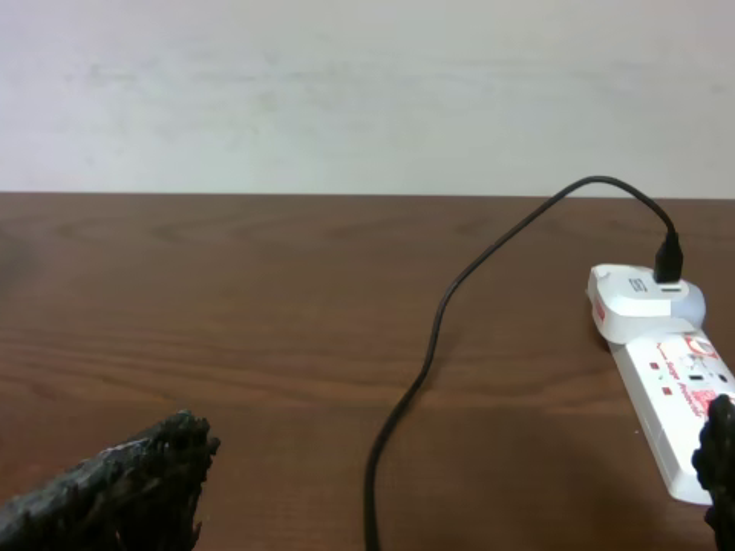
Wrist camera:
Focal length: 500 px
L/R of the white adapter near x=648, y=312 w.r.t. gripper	Right.
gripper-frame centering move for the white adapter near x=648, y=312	12.9 centimetres to the right, 8.1 centimetres down.
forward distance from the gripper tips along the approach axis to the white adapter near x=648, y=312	20.3 centimetres.
